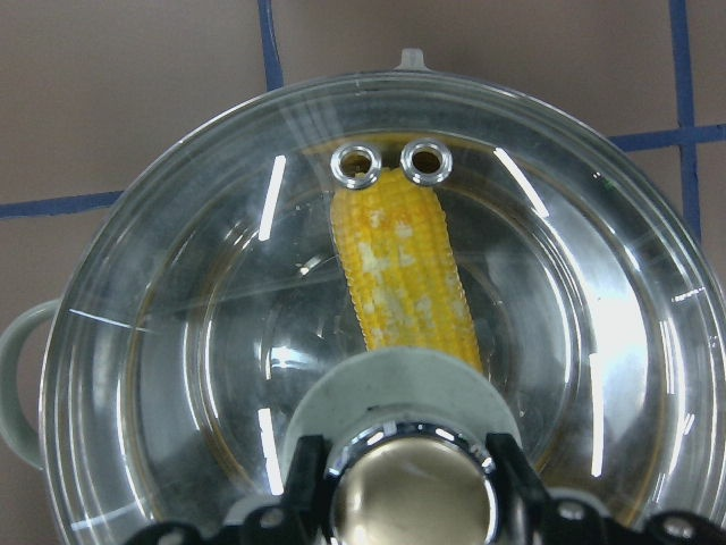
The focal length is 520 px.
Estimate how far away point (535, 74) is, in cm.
30.9
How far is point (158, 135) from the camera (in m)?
0.313
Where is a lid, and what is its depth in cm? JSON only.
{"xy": [560, 312], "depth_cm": 22.5}
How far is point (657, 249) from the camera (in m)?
0.186
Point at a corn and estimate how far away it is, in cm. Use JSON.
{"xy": [389, 226], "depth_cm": 21.2}
